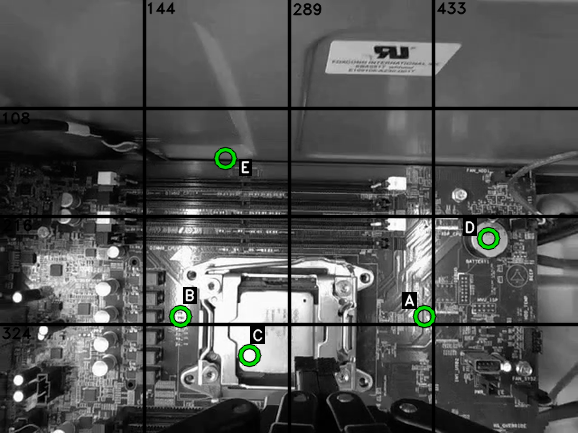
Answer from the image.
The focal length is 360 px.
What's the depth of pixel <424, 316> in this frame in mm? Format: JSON {"answer_mm": 194}
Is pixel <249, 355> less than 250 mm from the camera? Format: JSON {"answer": true}
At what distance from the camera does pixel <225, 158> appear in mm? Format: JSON {"answer_mm": 198}
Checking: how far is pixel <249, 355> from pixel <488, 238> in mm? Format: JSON {"answer_mm": 141}
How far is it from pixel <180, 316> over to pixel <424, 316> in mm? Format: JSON {"answer_mm": 133}
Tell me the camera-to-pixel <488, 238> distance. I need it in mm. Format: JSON {"answer_mm": 190}
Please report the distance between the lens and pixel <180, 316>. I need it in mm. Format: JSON {"answer_mm": 193}
